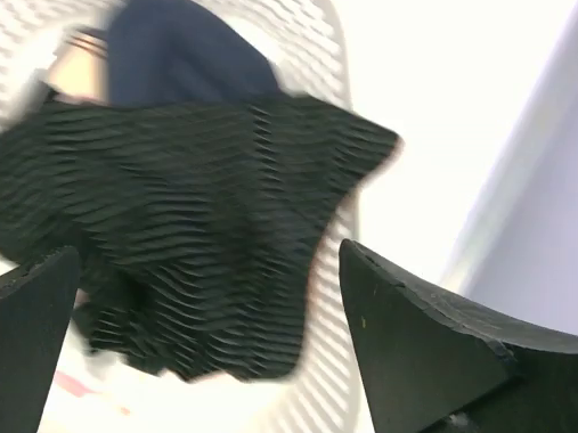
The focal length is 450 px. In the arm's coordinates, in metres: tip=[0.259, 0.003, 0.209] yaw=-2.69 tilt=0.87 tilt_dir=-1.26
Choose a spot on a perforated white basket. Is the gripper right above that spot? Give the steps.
Perforated white basket: pixel (7, 21)
Where the gripper would land: (188, 232)
Gap right in the image ≈ -0.103 m
Gap up in the image ≈ 0.123 m
Image right, in the arm's axes = (cos(yaw), sin(yaw)) = (cos(-2.69), sin(-2.69)) = (-0.900, -0.436)
Image up, in the arm's axes = (-sin(yaw), cos(yaw)) = (0.436, -0.900)
Move = gap right × image right + gap up × image up = -0.103 × (-0.900, -0.436) + 0.123 × (0.436, -0.900) = (0.146, -0.066) m
New position = tip + move = (0.259, 0.003) + (0.146, -0.066) = (0.405, -0.063) m
Distance to move = √(0.146² + (-0.066)²) = 0.160 m
Lined up (within 0.02 m)? 0.160 ≥ 0.02, so no
